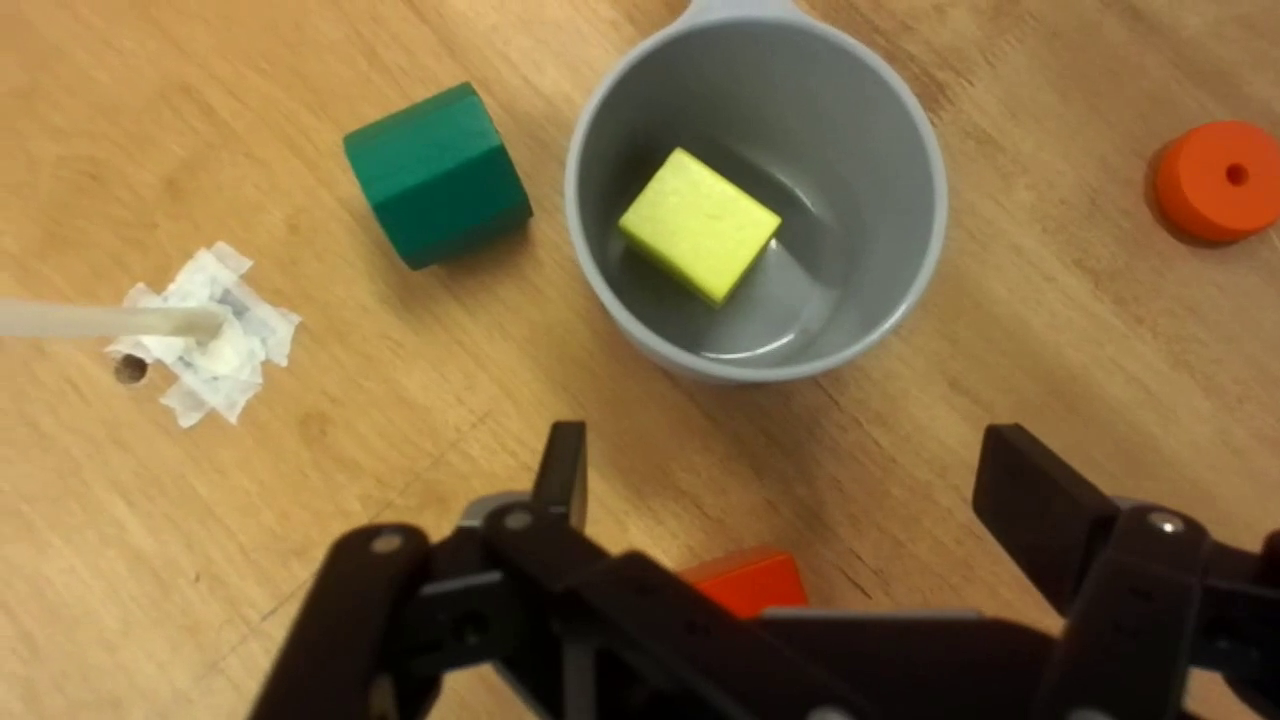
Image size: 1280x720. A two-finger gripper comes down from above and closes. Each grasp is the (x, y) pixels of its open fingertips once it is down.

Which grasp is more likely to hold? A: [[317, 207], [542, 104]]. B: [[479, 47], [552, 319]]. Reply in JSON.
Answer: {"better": "A", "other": "blocked"}

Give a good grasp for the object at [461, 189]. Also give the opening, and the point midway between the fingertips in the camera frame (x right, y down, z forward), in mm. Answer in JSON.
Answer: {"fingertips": [[355, 240], [544, 152]], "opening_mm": 60, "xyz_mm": [-55, -49, 211]}

